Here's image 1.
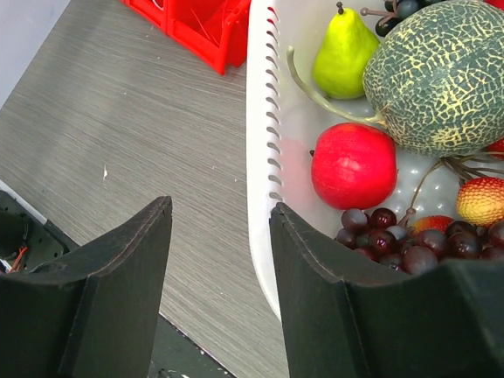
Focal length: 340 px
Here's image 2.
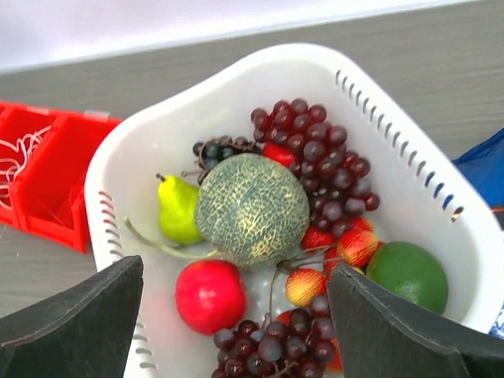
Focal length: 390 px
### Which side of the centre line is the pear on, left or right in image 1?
right

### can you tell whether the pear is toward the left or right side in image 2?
left

